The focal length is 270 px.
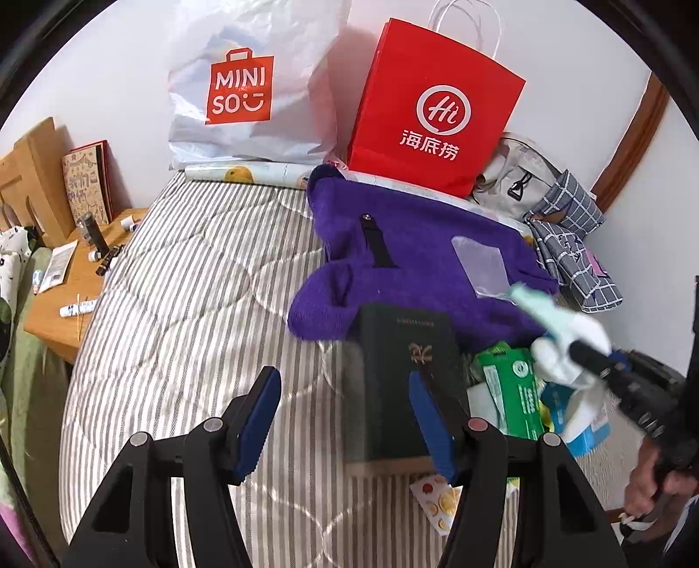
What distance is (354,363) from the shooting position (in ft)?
0.618

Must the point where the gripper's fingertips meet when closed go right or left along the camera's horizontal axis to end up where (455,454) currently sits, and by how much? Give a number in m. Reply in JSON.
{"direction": "right", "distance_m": 0.032}

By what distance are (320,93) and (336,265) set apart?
235 millimetres

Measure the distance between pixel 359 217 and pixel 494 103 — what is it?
28.9cm

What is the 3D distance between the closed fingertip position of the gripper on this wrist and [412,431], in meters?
0.059

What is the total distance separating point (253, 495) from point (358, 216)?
31.8 centimetres

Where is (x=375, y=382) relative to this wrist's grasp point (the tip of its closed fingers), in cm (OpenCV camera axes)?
(1.9, 1.3, 2.8)

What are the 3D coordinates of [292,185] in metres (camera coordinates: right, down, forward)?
(-0.073, -0.161, 0.336)

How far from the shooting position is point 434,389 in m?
0.093

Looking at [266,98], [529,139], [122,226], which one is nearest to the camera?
[266,98]

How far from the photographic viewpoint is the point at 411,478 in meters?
0.181

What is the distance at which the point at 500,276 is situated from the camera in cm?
33.8

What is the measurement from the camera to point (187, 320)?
0.214m

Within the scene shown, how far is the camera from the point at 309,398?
20.4 centimetres

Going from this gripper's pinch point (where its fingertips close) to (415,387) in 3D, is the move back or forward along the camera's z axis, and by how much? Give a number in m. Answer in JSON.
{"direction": "back", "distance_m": 0.024}

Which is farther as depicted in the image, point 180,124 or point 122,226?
point 122,226

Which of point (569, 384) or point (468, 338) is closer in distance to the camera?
point (569, 384)

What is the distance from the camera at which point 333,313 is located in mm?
211

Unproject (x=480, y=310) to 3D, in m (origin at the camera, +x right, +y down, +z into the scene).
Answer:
(0.160, 0.008, 0.291)

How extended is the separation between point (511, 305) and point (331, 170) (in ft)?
0.968

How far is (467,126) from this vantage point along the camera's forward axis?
1.027 ft

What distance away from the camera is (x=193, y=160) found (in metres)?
0.300

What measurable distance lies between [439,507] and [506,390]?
11.8 centimetres

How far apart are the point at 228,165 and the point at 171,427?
320mm

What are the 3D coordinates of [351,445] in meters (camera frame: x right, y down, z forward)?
(0.004, 0.098, 0.168)

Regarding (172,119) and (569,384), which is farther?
(172,119)

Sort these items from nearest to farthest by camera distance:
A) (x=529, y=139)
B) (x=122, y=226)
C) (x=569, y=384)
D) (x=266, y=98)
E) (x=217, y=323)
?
(x=569, y=384), (x=217, y=323), (x=266, y=98), (x=529, y=139), (x=122, y=226)
